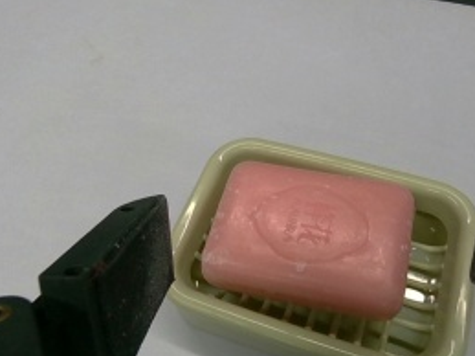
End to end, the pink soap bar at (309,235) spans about 3.0 in.
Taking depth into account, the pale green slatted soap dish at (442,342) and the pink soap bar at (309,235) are 2.4 in apart.
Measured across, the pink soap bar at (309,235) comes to 2.1 in.
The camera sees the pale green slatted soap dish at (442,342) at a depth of 5.7 in.
